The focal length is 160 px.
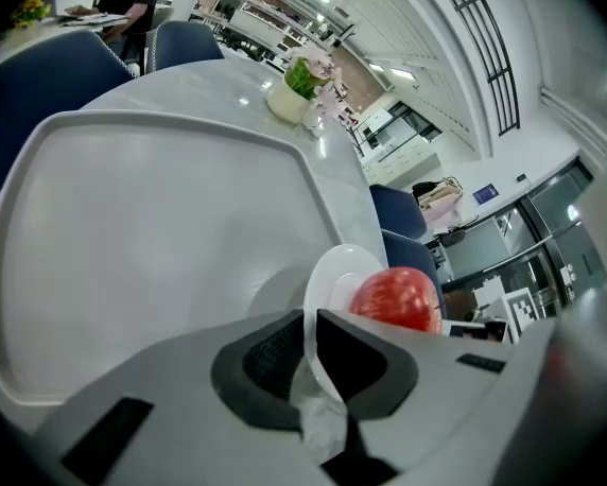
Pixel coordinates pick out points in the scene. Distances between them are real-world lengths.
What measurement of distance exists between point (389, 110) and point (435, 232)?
195.94 inches

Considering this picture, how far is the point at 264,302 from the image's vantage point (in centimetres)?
15.1

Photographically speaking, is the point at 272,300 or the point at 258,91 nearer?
the point at 272,300

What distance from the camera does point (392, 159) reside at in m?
3.502

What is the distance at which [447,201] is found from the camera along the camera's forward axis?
7.306 ft

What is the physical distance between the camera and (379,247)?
0.392m

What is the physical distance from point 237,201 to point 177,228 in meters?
0.071

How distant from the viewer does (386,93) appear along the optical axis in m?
4.270

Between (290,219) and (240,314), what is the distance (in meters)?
0.131

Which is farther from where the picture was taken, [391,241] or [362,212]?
[391,241]

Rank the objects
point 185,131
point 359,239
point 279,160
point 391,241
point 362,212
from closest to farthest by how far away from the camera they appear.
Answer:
point 185,131
point 279,160
point 359,239
point 362,212
point 391,241

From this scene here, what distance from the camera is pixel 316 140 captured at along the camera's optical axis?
16.64 inches

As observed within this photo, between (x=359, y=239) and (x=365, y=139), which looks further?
(x=365, y=139)

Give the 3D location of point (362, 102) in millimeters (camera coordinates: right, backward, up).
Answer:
(2184, -4574, 5289)

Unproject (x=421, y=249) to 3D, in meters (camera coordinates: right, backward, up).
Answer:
(0.368, -0.430, -0.025)

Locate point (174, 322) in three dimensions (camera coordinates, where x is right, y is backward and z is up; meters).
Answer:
(-0.097, -0.097, -0.061)

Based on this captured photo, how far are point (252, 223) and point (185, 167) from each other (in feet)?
0.327

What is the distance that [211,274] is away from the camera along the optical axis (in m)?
0.129

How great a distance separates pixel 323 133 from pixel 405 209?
543 mm

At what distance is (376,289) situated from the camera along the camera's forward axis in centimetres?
12.5

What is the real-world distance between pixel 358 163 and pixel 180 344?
71.0 cm

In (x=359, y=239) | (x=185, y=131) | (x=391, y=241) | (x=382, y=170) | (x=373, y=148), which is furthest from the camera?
(x=373, y=148)

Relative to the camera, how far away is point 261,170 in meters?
0.213
